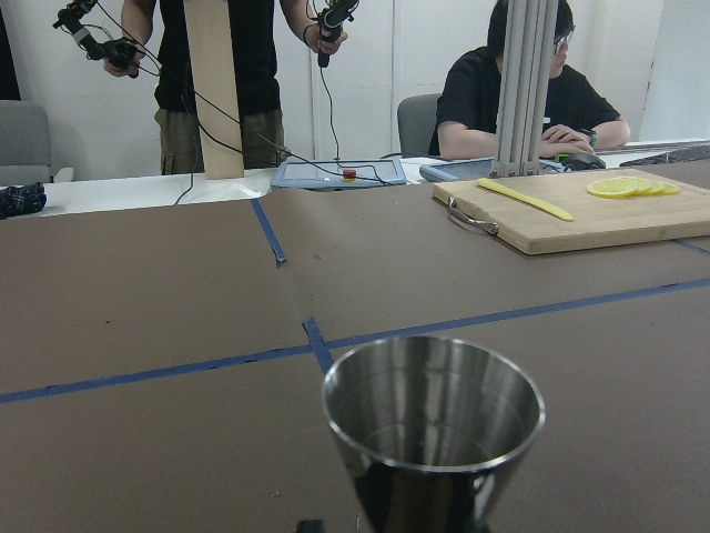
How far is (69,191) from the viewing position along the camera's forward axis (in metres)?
1.179

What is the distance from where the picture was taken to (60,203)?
1.079 meters

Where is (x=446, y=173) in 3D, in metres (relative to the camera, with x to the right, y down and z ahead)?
(0.205, -0.216, 1.162)

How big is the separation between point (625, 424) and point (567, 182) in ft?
1.610

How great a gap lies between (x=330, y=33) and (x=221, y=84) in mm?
315

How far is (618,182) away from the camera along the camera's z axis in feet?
2.157

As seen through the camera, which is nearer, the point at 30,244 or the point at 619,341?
the point at 619,341

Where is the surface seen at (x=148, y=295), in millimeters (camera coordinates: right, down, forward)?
(-174, 22, 432)

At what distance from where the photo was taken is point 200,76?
1175 mm

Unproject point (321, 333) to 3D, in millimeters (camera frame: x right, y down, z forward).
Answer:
(-25, 46, 371)

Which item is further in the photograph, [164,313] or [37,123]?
[37,123]

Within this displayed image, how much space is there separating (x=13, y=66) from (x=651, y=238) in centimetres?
246.5

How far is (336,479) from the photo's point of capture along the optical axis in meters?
0.245

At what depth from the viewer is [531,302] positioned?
1.355 feet

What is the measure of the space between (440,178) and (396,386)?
41.17 inches

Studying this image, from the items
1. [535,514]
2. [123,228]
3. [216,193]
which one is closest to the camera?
[535,514]

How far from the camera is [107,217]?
643 mm

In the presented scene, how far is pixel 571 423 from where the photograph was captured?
279mm

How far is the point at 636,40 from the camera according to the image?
7.622 feet

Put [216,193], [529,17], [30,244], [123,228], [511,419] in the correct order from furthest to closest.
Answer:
[216,193] → [529,17] → [123,228] → [30,244] → [511,419]

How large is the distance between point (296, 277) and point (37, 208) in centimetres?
80.1

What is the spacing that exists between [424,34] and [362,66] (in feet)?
1.166
